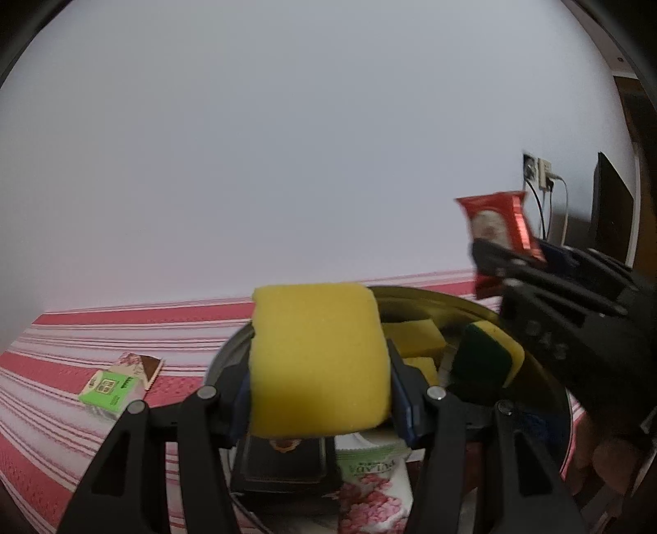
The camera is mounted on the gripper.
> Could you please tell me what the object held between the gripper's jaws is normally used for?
Cleaning and scrubbing
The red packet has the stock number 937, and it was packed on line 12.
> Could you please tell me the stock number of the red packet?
The stock number of the red packet is 937.
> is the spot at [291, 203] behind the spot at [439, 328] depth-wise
yep
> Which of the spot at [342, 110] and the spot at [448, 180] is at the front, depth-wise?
spot at [342, 110]
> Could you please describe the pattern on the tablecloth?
The tablecloth has red or pink and white stripes.
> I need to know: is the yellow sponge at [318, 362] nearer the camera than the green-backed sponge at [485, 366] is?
yep
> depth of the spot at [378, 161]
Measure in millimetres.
376
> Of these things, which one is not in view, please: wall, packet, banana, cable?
Banana
